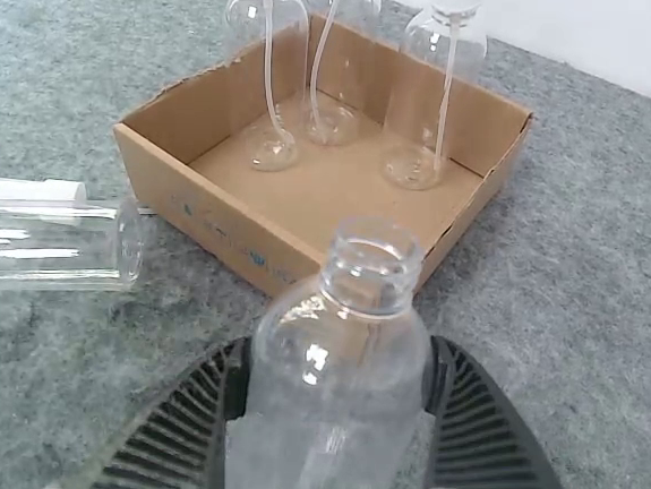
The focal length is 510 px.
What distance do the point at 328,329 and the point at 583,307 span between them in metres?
0.199

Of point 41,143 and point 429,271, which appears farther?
point 41,143

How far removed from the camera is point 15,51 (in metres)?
0.368

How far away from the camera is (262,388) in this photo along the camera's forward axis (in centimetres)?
12.1

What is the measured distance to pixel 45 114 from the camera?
1.076ft

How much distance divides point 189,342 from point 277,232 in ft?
0.237

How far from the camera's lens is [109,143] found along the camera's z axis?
316mm

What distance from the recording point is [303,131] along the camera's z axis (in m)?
0.331

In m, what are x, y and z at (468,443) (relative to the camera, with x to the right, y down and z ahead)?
(0.026, 0.036, 0.092)

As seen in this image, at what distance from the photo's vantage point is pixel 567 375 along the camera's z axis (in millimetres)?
242

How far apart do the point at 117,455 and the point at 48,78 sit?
0.341 metres

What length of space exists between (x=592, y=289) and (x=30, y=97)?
0.362m

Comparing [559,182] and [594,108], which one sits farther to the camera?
[594,108]

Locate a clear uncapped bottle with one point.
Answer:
(349, 327)

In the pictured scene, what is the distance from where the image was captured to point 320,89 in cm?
33.9

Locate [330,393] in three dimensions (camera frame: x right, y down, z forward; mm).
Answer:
(1, 34, 116)

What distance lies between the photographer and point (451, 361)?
4.65 inches

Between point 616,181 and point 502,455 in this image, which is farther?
point 616,181
